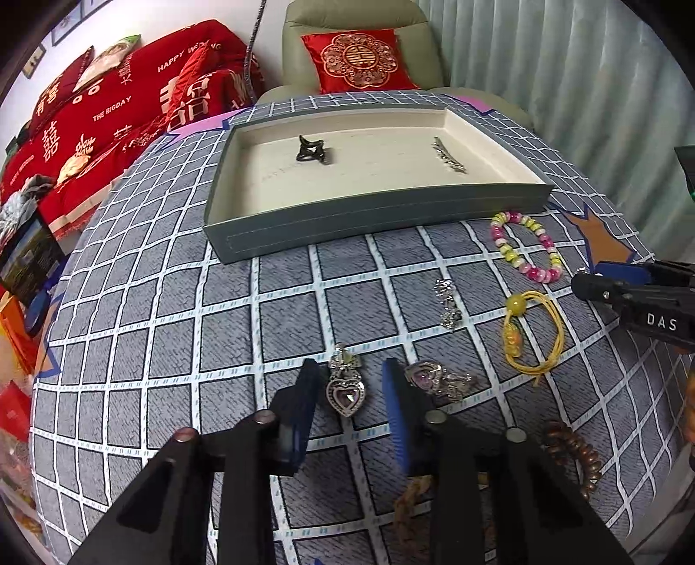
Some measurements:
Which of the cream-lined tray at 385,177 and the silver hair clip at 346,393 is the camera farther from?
cream-lined tray
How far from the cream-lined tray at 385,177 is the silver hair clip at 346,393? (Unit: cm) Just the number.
18.5
